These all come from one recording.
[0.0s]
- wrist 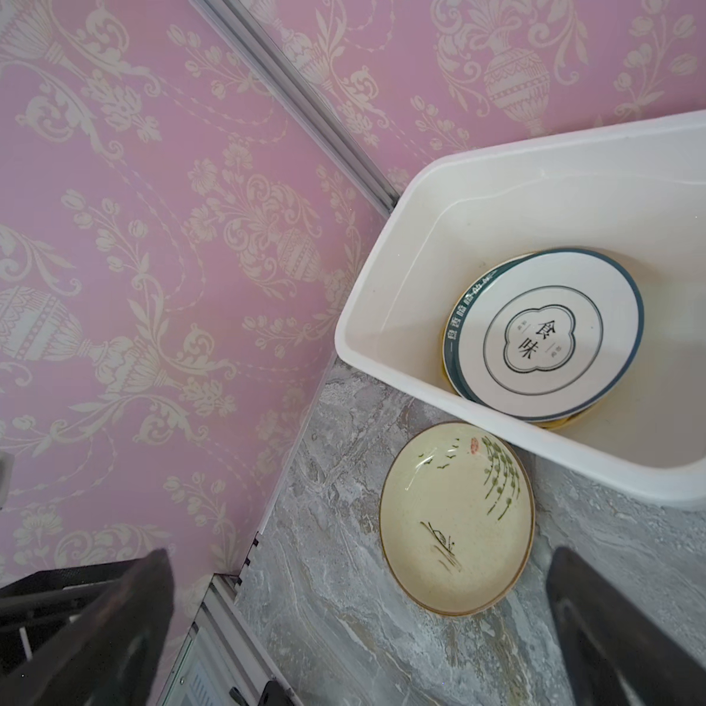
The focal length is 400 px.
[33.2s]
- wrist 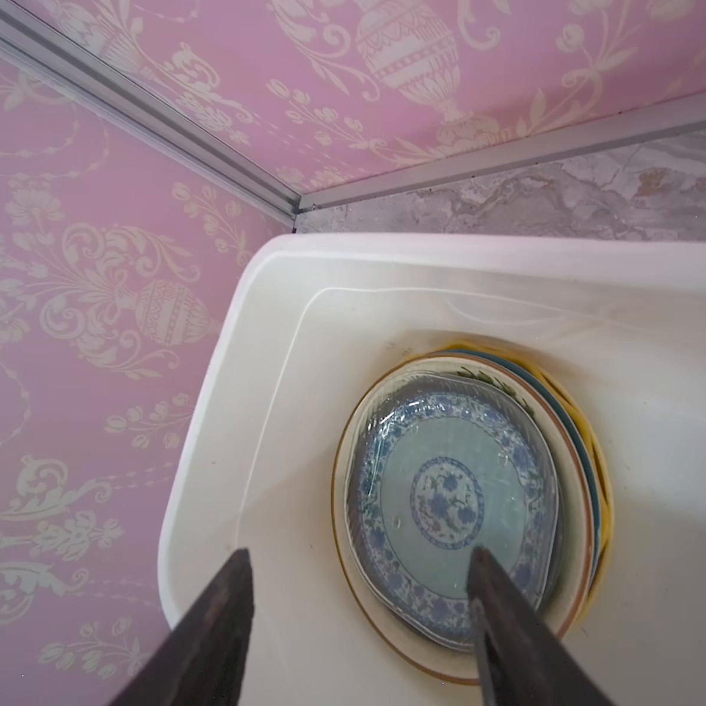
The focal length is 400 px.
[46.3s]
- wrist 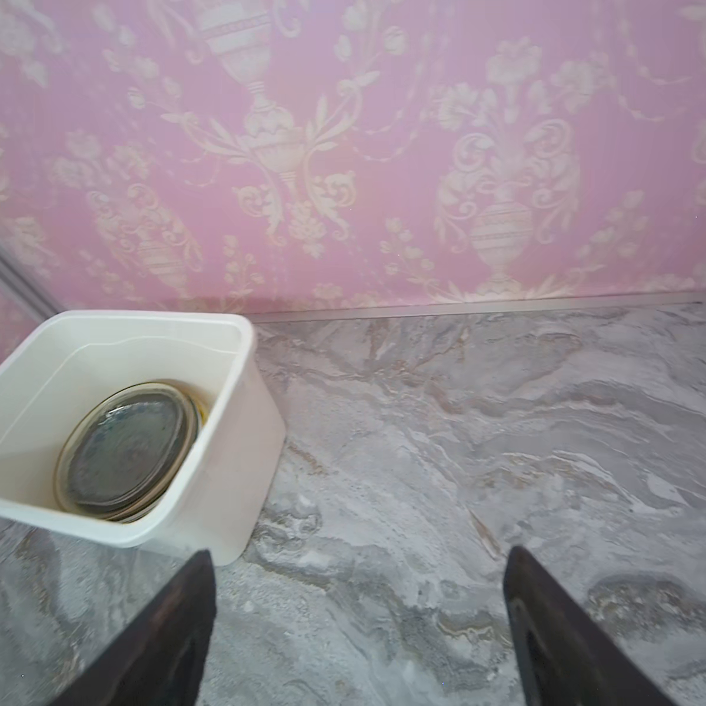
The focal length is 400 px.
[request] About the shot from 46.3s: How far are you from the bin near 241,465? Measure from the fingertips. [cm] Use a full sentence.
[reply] The separation between the fingertips and the bin near 241,465 measures 36.5 centimeters.
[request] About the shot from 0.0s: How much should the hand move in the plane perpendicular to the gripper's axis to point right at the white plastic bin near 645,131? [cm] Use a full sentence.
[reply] Before approaching the white plastic bin near 645,131, the arm must first move 20.5 centimeters right and 8.7 centimeters up.
